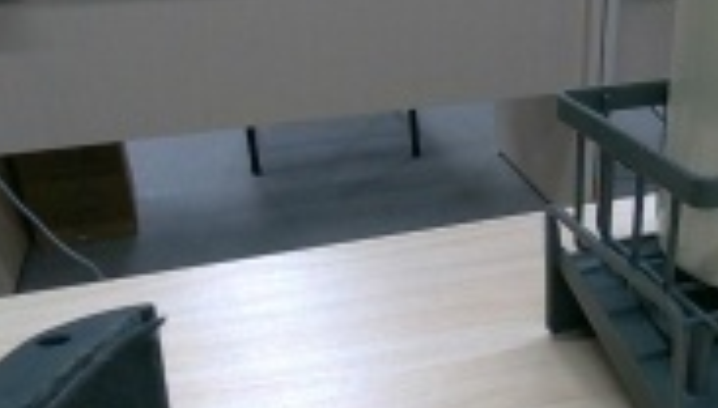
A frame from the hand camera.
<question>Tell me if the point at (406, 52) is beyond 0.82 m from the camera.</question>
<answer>Yes.</answer>
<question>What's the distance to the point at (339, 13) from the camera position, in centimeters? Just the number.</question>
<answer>152.9</answer>
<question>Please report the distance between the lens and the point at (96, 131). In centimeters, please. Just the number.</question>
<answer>153.5</answer>
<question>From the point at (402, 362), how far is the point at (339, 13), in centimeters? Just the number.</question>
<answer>125.2</answer>
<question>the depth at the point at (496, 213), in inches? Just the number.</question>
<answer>76.6</answer>
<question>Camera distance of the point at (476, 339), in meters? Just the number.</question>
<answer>0.351</answer>
